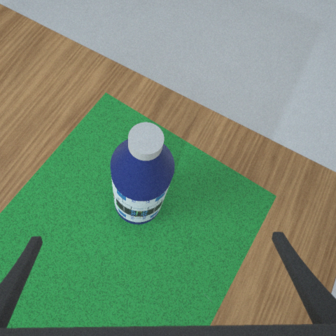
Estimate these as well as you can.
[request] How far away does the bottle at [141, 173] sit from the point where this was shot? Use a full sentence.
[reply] The distance from the camera to the bottle at [141, 173] is 28.4 centimeters.
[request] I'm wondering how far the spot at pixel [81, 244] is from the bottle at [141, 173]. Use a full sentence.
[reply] From the bottle at [141, 173] to the spot at pixel [81, 244] it is 17.8 centimeters.
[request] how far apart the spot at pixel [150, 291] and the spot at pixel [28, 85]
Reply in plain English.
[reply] Straight-line distance, the spot at pixel [150, 291] to the spot at pixel [28, 85]: 35.7 centimeters.
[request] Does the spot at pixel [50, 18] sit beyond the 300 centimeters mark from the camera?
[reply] no
